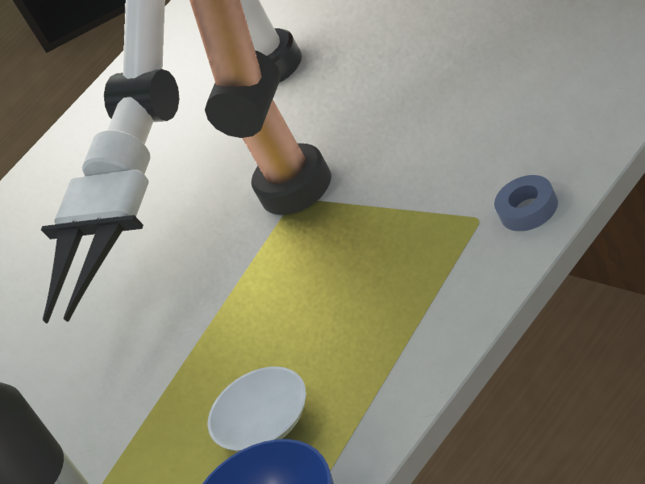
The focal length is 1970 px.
(1) How far is the bowl seen at (x=257, y=408) from me, looking through this camera?
Solution: 1.97 metres
(2) Guess how far pixel (x=307, y=232) is from the lens.
Solution: 2.15 metres
(3) please estimate depth for pixel (x=59, y=432)
Solution: 2.08 metres
(4) What depth would a depth sensor at the camera report for pixel (x=399, y=379)?
Solution: 1.93 metres
(5) If you stretched a string from pixel (x=59, y=432) straight to pixel (x=307, y=232), how long would it be?
Solution: 0.34 metres
(6) Need depth of pixel (x=556, y=74) from the camera.
Solution: 2.17 metres
(7) From pixel (x=271, y=98), how far is the bowl seen at (x=257, y=408)?
Solution: 0.35 metres
(8) How far away from the viewer does pixel (x=212, y=114) sit?
Solution: 2.10 metres
